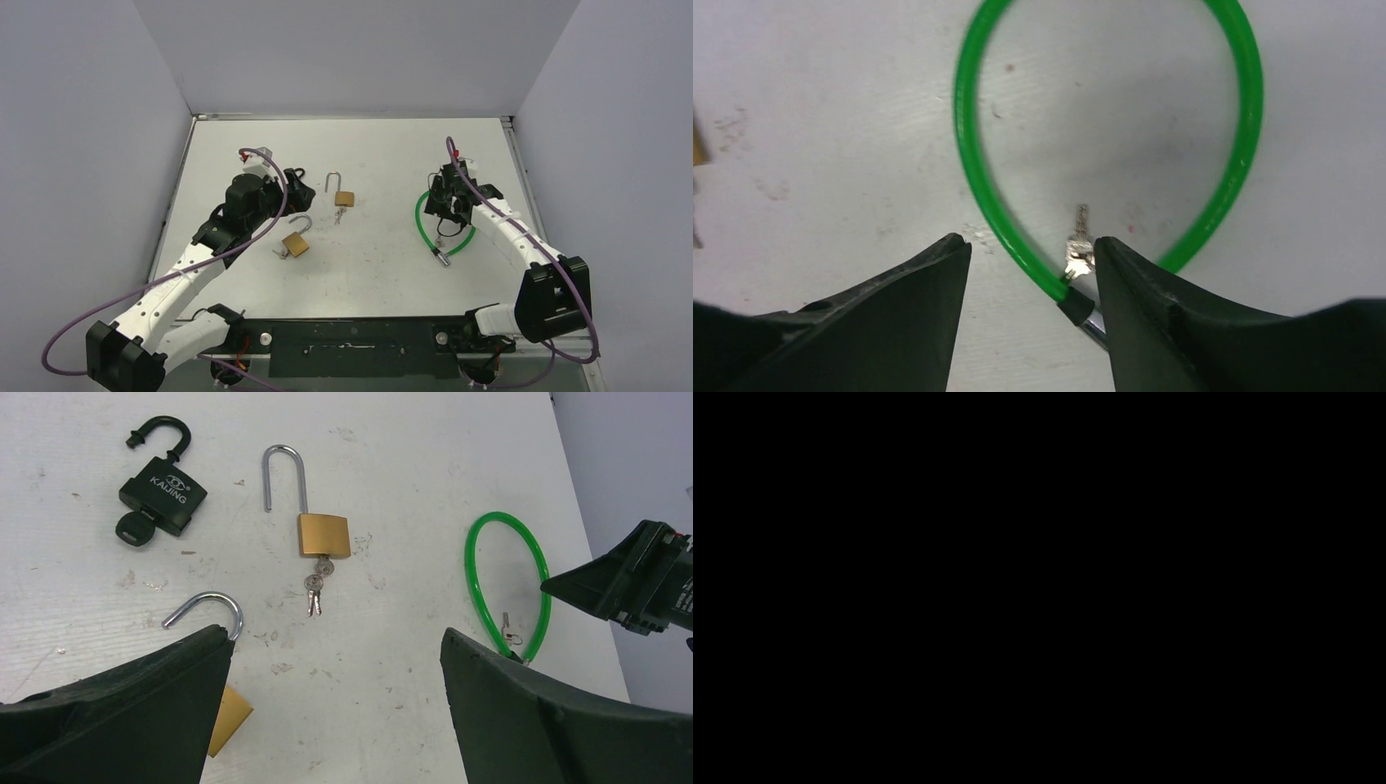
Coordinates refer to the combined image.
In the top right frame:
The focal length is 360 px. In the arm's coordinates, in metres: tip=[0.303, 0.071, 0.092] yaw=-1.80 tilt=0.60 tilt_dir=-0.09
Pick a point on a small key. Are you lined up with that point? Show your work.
Small key: at (1079, 245)
Where the gripper would land if lowered vertically: (1044, 184)
Offset right in the image ≈ 0.024 m
Offset up in the image ≈ -0.043 m
Image right, in the arm's axes = (cos(yaw), sin(yaw)) = (cos(-1.80), sin(-1.80)) = (-0.227, -0.974)
Image up, in the arm's axes = (-sin(yaw), cos(yaw)) = (0.974, -0.227)
Move = offset right · image right + offset up · image up = 0.024 · (-0.227, -0.974) + (-0.043) · (0.974, -0.227) = (-0.047, -0.014) m
New position = tip + move = (0.303, 0.071) + (-0.047, -0.014) = (0.256, 0.057) m
Distance to move = √((-0.047)² + (-0.014)²) = 0.049 m
Lined up (within 0.02 m)? 0.049 ≥ 0.02, so no
